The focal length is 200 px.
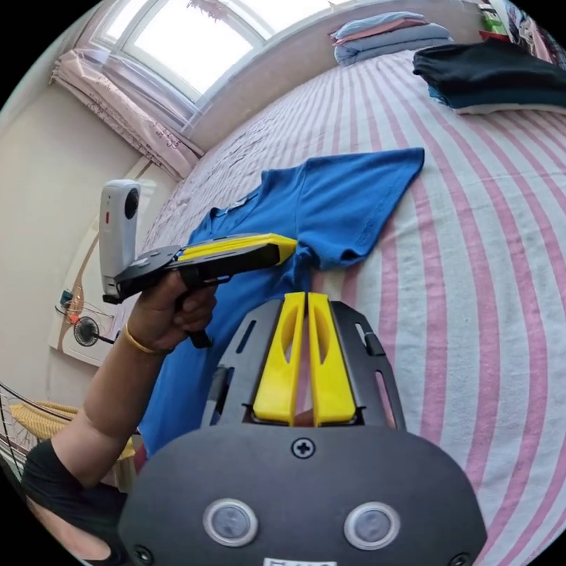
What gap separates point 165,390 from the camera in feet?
1.540

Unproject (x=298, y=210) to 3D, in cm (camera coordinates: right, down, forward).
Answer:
(2.9, -14.2, 37.6)

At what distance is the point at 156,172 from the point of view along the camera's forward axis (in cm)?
242.7

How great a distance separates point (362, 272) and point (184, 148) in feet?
10.659

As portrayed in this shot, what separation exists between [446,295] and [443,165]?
217 mm

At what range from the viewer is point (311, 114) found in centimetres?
67.8

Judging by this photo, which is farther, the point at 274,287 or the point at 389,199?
the point at 274,287

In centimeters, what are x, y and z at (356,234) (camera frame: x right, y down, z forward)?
(10.2, -6.9, 26.3)

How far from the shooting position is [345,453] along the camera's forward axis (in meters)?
0.040

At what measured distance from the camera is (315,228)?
1.061ft

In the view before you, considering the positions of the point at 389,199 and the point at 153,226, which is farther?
the point at 153,226

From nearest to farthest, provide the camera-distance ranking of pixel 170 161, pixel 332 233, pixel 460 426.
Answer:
1. pixel 460 426
2. pixel 332 233
3. pixel 170 161

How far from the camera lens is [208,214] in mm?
745

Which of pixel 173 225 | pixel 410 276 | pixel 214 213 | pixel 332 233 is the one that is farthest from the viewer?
pixel 173 225

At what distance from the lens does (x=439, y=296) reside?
0.535 ft

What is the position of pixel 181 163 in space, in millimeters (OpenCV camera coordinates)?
(-1491, -1718, 2396)

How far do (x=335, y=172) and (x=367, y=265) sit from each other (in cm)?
23.3

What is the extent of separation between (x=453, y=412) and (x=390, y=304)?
13.1 cm

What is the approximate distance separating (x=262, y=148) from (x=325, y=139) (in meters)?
0.448

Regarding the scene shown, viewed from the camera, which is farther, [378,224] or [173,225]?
[173,225]

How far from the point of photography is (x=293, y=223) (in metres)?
0.370

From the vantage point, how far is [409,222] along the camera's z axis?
220mm

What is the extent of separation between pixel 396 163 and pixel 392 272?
20.3 centimetres
